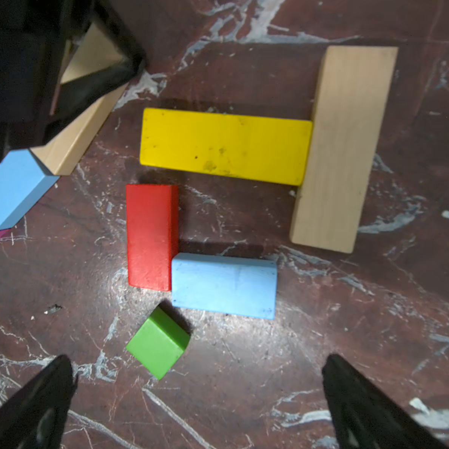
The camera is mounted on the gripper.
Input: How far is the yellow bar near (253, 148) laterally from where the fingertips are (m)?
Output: right by 0.029
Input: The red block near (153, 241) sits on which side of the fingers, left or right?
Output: left
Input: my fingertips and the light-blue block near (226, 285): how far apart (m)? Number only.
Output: 0.056
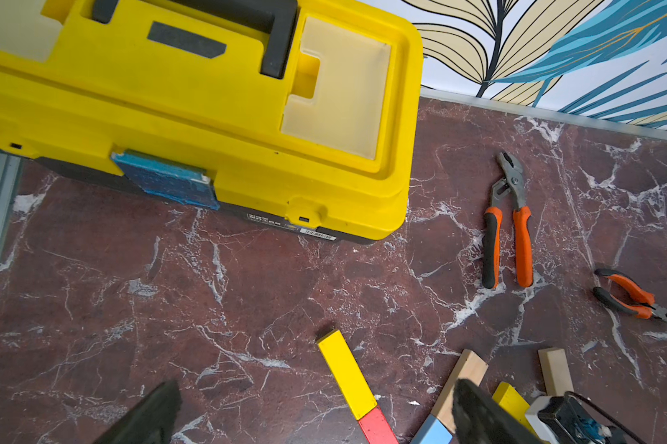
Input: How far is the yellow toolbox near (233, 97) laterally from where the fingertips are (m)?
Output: left by 0.054
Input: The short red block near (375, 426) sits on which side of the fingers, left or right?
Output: right
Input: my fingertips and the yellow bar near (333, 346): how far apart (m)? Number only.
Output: 0.244
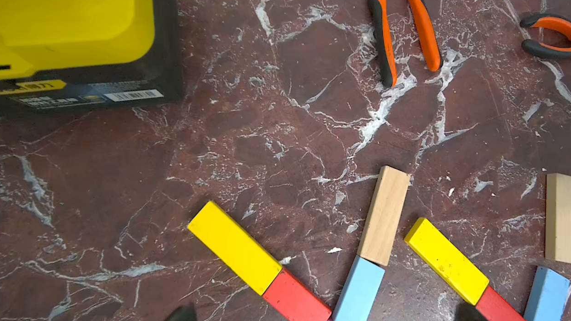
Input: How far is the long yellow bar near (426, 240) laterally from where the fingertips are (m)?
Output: right by 0.105
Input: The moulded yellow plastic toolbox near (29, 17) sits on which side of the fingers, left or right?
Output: left
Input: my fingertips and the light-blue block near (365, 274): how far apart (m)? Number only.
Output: 0.219
